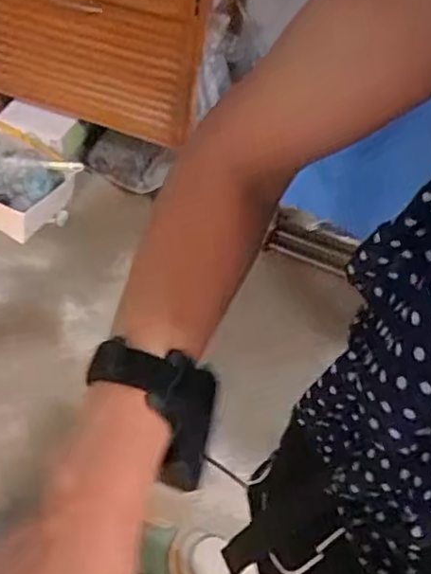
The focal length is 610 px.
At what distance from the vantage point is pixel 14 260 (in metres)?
1.453

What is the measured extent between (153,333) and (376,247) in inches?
4.68

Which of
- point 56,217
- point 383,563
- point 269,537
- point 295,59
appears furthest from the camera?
point 56,217

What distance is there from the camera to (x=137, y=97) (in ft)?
4.992

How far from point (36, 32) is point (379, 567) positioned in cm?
148.3

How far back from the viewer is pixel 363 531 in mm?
441

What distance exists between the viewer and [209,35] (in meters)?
1.379

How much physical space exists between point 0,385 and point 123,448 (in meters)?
1.054

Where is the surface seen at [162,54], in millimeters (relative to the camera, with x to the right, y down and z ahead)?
(-123, -526, 1385)

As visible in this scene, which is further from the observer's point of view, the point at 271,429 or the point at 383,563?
the point at 271,429

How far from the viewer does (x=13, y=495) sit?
116.2 centimetres

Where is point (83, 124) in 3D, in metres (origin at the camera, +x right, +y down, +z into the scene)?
(-0.365, -0.448, 1.659)

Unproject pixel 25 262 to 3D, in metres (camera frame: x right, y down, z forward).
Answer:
(-0.469, -0.059, 1.457)

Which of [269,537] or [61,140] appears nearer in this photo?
[269,537]

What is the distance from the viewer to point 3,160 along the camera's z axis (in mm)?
1480

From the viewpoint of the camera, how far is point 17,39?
1.534m

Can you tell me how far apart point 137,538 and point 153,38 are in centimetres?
126.3

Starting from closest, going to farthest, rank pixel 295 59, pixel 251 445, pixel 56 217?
1. pixel 295 59
2. pixel 251 445
3. pixel 56 217

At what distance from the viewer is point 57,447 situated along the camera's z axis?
1.235m

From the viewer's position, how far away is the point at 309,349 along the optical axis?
1.442m

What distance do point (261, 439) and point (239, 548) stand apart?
30.22 inches

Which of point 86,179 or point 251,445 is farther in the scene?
point 86,179

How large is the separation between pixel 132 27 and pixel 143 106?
21.6 centimetres
